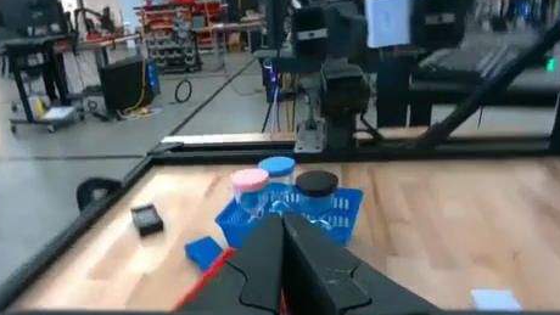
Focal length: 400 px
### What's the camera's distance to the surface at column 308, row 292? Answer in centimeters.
Approximately 7.6 cm

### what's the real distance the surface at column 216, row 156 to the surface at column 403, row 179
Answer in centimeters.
Approximately 33.5 cm

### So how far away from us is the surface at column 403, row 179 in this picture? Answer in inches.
Approximately 25.2 in

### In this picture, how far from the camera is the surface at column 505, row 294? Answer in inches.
Approximately 14.7 in

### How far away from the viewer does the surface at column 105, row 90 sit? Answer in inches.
Approximately 162.6 in

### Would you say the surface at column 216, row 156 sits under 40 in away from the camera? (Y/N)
Y

